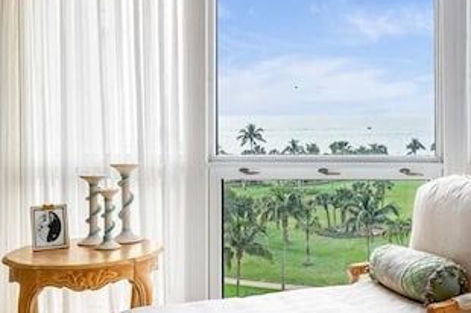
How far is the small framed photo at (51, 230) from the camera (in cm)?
289.6
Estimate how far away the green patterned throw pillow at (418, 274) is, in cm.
235.9
